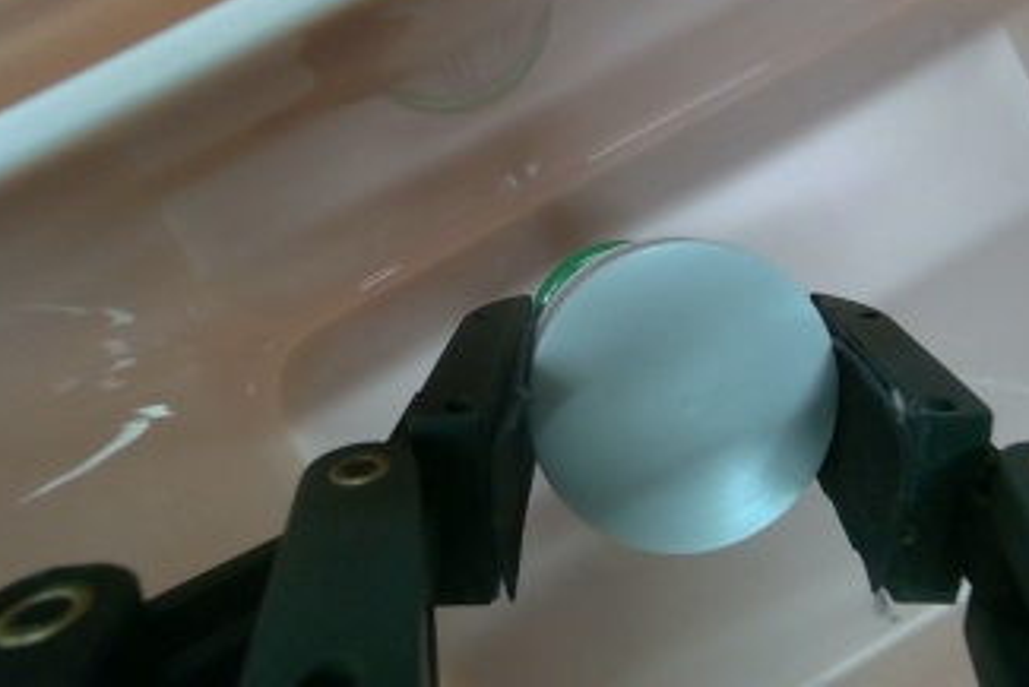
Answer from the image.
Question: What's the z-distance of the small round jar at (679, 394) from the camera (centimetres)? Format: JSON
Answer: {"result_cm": 8.8}

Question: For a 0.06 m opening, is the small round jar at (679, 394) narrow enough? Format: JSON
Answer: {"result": true}

